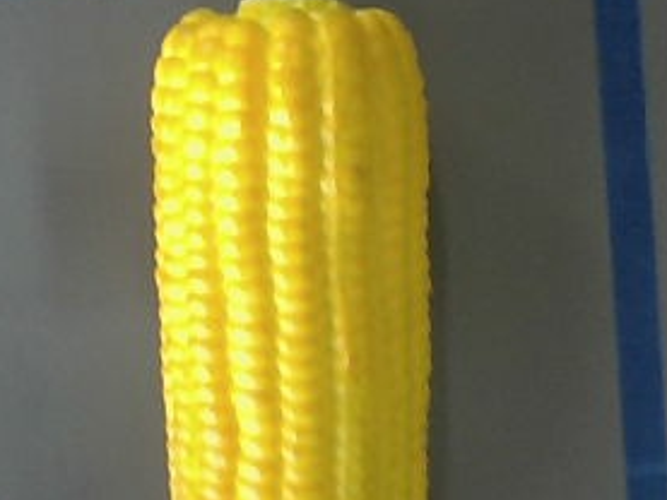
The camera depth at the corn cob @ (290, 361) is 19.9 centimeters.
The distance between the lens and point (237, 332) is 19.7 centimeters.
Given point (251, 44) and point (128, 462), the farther one from the lens is point (128, 462).
The z-distance from the camera to point (71, 159) is 22.6 centimeters.
The picture puts point (140, 443) at a depth of 23.9 centimeters.
Point (506, 171) sits 23.9 centimeters from the camera.
The distance separating the corn cob @ (290, 361) and point (128, 462) is roughly 6.0 centimeters.
Judging by eye, point (482, 10) is 23.2 centimeters from the camera.
